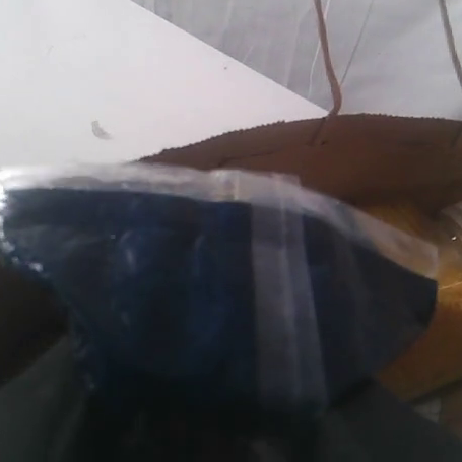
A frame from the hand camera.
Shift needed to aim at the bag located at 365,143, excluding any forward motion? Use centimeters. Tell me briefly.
7.6 centimetres to the right and 1.6 centimetres up.

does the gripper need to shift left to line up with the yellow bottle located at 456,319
No.

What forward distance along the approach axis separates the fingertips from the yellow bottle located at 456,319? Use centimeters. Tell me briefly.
5.7 centimetres along the approach axis.

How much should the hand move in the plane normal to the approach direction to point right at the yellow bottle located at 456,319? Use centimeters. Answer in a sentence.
Move 9.6 centimetres to the right and 3.6 centimetres down.

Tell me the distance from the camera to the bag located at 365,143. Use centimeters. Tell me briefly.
22.5 centimetres or so.

